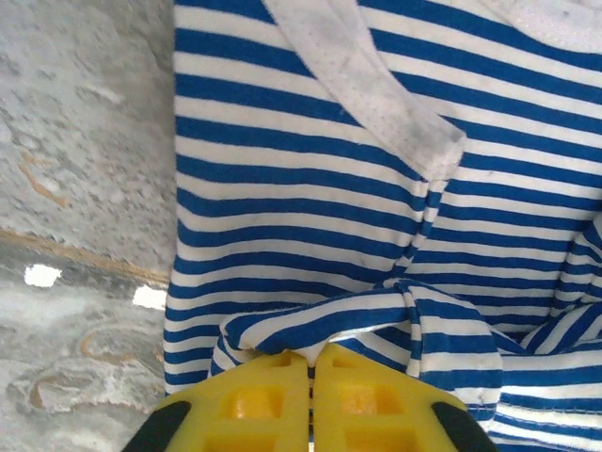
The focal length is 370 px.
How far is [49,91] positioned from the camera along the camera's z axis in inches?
3.49

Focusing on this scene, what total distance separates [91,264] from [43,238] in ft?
0.046

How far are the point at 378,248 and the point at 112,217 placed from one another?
3.19 inches

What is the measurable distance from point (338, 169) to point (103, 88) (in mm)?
65

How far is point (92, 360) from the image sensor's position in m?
0.123

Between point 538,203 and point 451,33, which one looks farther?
point 538,203

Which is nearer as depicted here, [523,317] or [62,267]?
[62,267]

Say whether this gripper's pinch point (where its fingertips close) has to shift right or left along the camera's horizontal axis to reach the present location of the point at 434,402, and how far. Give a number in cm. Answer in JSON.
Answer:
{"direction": "right", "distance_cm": 2.1}

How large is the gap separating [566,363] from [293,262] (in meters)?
0.092

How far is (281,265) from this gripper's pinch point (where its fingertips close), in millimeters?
34

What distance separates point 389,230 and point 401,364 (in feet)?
0.134

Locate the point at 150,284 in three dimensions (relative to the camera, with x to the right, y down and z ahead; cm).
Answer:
(-4.9, 1.8, 11.6)

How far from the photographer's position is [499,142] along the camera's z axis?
0.119 metres

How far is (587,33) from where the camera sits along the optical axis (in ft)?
0.364

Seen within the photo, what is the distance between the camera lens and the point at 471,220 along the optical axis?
0.129m

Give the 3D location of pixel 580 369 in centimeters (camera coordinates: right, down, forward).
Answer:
(8.6, 4.5, 11.4)

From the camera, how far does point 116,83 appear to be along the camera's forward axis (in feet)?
0.300

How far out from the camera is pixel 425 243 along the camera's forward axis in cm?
12.8

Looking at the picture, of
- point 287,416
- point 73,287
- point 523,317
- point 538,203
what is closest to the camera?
point 287,416

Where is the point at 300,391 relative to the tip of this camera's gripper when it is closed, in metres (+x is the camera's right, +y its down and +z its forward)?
(-0.002, -0.005, -0.026)

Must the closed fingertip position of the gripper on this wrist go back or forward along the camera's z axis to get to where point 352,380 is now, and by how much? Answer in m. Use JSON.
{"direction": "back", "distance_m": 0.022}

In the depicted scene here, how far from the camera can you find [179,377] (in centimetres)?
12.4

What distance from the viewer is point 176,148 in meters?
0.096

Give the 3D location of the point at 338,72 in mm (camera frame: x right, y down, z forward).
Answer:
(9, -41, 97)

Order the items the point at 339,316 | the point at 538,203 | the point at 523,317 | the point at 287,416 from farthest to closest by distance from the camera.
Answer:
the point at 523,317 → the point at 538,203 → the point at 339,316 → the point at 287,416

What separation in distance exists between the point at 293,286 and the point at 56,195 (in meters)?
0.072

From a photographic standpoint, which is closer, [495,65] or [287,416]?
[287,416]
